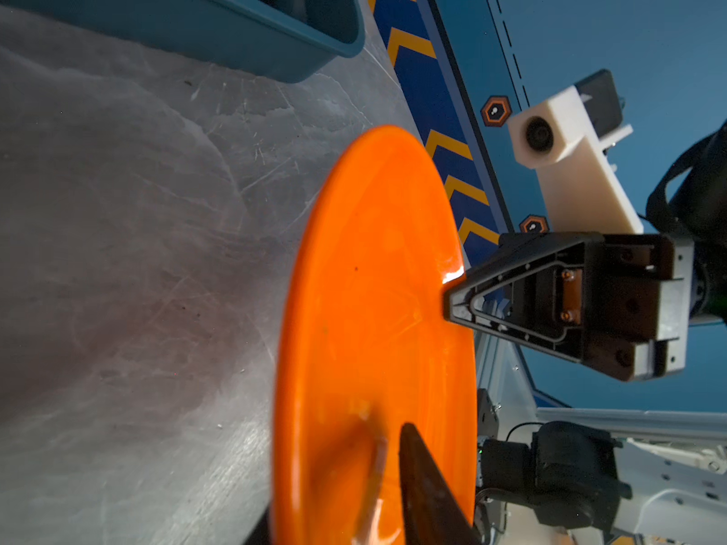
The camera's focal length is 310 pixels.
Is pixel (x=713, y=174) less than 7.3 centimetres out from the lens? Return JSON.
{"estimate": false}
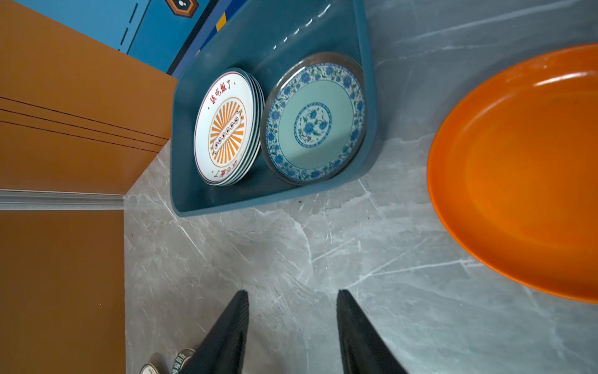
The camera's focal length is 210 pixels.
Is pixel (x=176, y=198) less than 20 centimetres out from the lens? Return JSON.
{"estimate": false}
